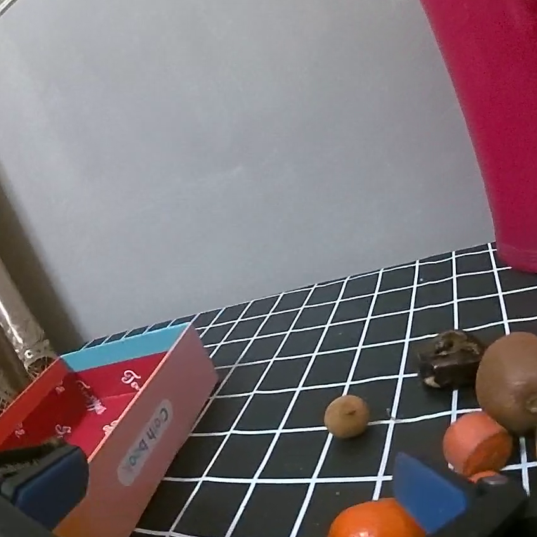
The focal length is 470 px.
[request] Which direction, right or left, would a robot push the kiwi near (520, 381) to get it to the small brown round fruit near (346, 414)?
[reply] Left
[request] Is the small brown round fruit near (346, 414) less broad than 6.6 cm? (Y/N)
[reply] Y
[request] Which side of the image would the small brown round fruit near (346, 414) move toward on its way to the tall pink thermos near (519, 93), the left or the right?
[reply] Right
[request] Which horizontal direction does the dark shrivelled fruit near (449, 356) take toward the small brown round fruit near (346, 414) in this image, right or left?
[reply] Left
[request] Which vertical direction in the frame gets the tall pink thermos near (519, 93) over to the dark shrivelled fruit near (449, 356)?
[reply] Down
